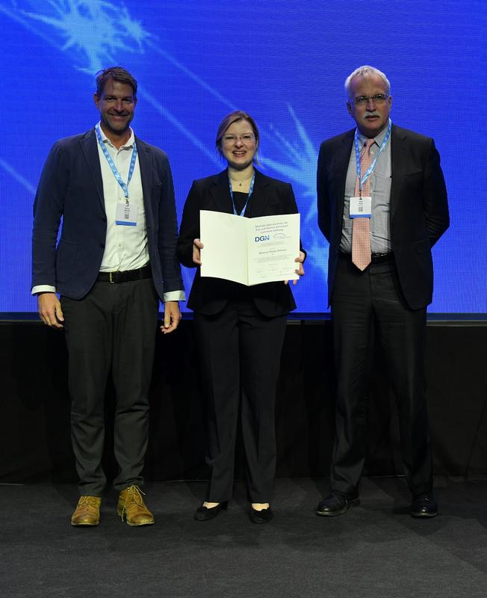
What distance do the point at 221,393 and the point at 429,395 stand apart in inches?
46.1

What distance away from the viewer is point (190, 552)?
2.54 m

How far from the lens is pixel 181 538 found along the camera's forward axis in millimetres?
2699

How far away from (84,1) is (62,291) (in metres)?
1.64

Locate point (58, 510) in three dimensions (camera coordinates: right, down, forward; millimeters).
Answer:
(-772, 881, 3094)

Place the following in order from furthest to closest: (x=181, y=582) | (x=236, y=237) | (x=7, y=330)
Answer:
(x=7, y=330) → (x=236, y=237) → (x=181, y=582)

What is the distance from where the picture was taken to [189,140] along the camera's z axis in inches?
145

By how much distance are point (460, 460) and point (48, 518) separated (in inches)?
76.4

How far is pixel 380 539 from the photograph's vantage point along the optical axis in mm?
2686

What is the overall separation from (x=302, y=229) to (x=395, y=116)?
2.46ft

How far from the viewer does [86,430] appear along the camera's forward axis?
2.89 metres

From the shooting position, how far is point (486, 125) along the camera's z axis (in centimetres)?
379

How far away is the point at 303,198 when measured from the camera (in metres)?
3.77

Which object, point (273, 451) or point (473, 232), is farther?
point (473, 232)

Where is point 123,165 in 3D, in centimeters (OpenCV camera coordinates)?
(-47, -52, 290)

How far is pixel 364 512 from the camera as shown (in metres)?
3.02

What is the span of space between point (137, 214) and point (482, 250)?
187 cm

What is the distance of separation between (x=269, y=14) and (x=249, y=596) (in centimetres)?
275

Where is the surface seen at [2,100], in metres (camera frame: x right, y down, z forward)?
(-1.18, -0.97, 3.62)

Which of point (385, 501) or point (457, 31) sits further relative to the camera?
point (457, 31)

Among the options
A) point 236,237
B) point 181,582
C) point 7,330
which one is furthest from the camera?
point 7,330

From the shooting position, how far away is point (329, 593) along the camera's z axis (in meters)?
2.21

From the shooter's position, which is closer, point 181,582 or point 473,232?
point 181,582
